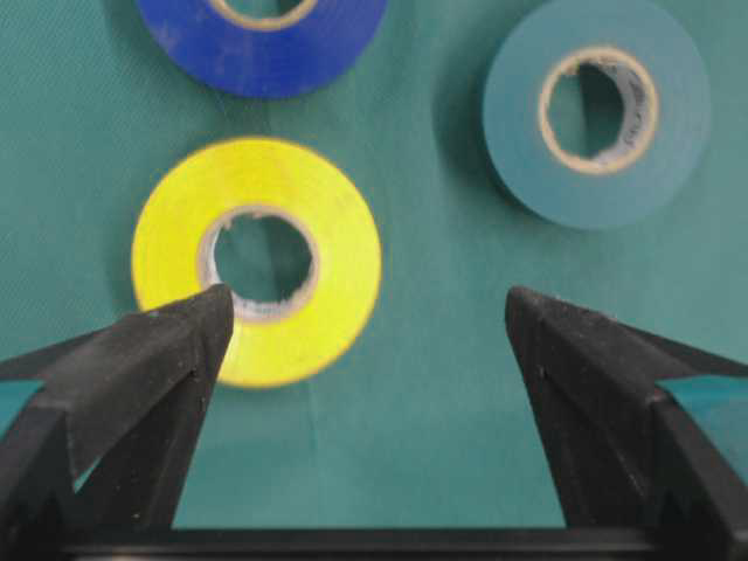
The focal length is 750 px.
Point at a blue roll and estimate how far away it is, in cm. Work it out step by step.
Pixel: (609, 189)
Edge pixels: (483, 114), (710, 114)
Size in pixels = 710 - 483 = 227 px
Physical size ≈ 7.1 cm
Distance = focal length × physical size / size in pixels = 750 × 7.1 / 227 = 23.5 cm
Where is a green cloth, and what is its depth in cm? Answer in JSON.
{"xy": [414, 433], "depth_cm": 25.6}
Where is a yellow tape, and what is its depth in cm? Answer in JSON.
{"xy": [282, 344], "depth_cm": 23.0}
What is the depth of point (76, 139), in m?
0.233
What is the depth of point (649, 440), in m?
0.100
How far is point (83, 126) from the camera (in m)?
0.233
